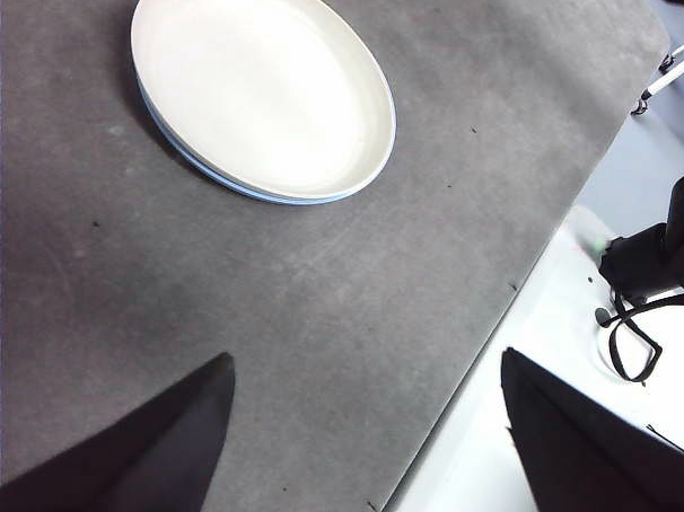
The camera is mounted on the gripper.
> How far is it from the fingertips to the white plate at (262, 81)?
About 33.7 cm
> Robot, how far forward along the gripper's pointing direction is the blue plate at (186, 157) from your fingertips?
About 23.8 cm
> How far must I translate sideways so my jaws align with the blue plate at (186, 157)?
Left by 12.4 cm
